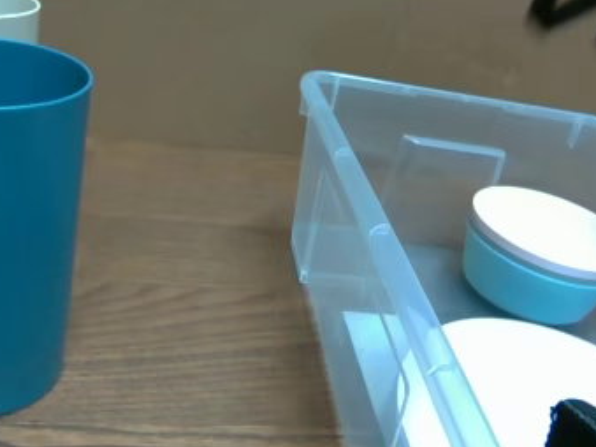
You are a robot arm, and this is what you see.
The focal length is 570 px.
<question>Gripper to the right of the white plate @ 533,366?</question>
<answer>No</answer>
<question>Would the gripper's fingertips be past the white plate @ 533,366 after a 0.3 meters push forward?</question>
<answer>Yes</answer>
